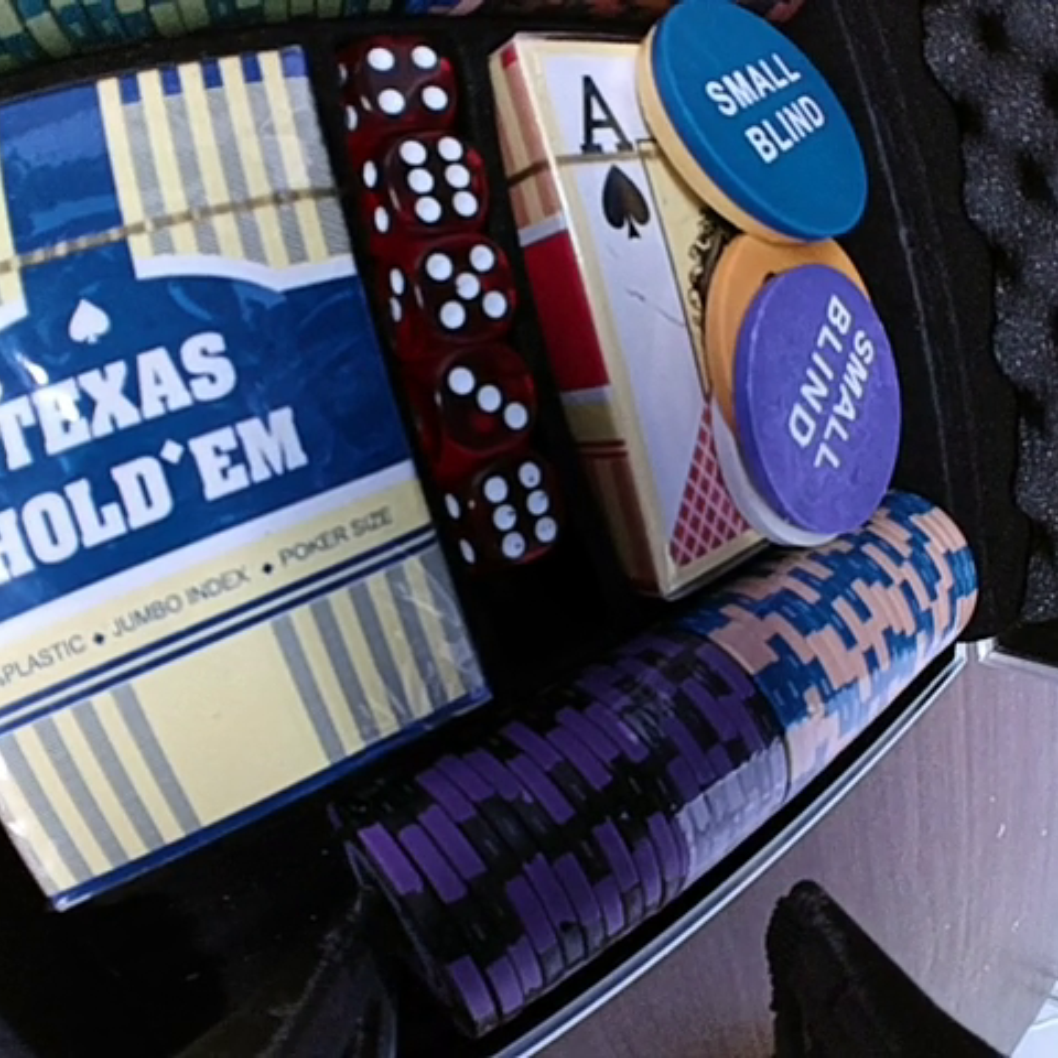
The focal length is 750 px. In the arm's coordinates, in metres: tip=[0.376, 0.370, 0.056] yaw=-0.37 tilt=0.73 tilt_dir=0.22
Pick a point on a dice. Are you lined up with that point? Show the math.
Dice: pixel (503, 516)
Where the gripper would land if lowered vertically: (583, 924)
Error right in the image ≈ 0.000 m
Error up in the image ≈ 0.055 m
Image right, in the arm's axes = (cos(yaw), sin(yaw)) = (cos(-0.37), sin(-0.37)) = (0.932, -0.362)
Image up, in the arm's axes = (-sin(yaw), cos(yaw)) = (0.362, 0.932)
Move = error right × image right + error up × image up = 0.000 × (0.932, -0.362) + 0.055 × (0.362, 0.932) = (0.020, 0.051) m
Target = tip + move = (0.376, 0.370) + (0.020, 0.051) = (0.396, 0.421) m
Length of the move = √(0.020² + 0.051²) = 0.055 m
Lined up (within 0.02 m)? 0.055 ≥ 0.02, so no
